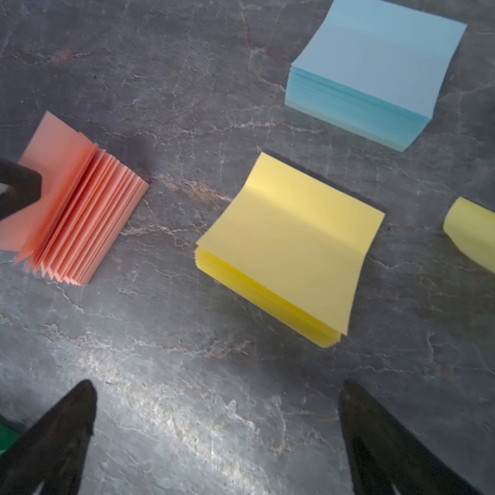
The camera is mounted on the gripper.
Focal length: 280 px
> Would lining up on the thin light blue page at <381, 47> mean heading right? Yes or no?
Yes
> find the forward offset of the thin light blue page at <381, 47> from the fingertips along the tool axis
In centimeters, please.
13.4
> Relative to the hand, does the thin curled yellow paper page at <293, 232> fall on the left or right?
right
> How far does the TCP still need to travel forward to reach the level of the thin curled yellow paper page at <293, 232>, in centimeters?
7.6
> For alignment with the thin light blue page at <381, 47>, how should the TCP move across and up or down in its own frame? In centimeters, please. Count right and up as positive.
[9.8, 11.0]
